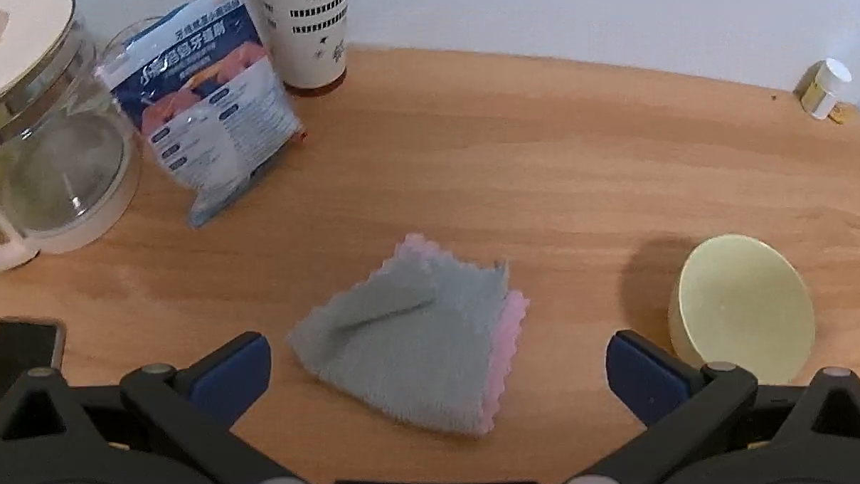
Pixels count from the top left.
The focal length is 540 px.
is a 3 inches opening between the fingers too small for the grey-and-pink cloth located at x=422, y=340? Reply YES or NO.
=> YES
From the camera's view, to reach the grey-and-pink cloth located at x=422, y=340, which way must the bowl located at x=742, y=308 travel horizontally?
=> left
